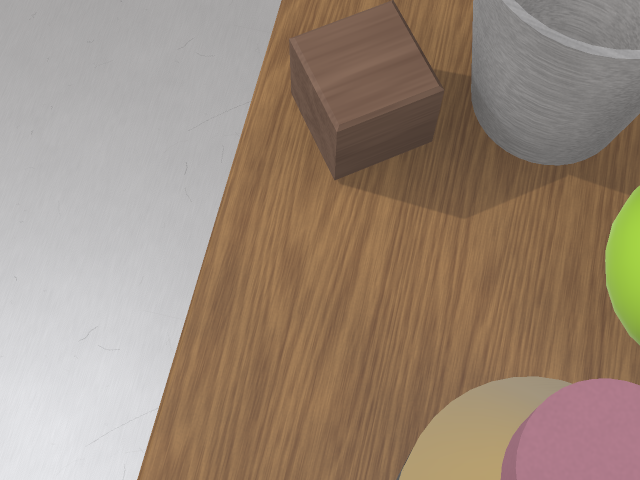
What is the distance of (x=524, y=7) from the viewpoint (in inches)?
14.27

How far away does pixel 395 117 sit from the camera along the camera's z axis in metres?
0.331

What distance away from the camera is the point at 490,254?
0.347 meters

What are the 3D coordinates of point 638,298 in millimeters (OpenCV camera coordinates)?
(96, 18, 294)

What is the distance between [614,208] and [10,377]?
0.855 meters

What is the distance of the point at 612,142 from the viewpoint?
364 millimetres

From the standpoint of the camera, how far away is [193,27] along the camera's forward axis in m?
1.238

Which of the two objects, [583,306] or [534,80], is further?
[583,306]

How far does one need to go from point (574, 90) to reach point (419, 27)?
10.2cm

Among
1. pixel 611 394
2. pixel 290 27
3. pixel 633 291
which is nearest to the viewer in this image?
pixel 611 394

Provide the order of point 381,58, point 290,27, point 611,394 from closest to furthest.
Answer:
point 611,394 < point 381,58 < point 290,27

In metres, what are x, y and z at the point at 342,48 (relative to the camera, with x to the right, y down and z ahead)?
(0.008, -0.065, 0.332)

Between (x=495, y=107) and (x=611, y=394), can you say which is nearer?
(x=611, y=394)

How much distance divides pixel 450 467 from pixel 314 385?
5.78 inches

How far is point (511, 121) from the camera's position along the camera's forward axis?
1.106ft

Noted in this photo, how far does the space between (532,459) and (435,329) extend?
7.36 inches

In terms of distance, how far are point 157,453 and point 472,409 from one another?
155 millimetres

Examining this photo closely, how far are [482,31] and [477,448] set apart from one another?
6.66 inches

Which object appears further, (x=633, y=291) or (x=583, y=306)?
(x=583, y=306)

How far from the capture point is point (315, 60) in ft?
1.083

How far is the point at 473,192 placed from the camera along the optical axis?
356 millimetres

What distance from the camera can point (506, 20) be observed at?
11.20 inches

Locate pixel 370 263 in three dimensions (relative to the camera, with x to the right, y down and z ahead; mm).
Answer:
(18, 8, 345)
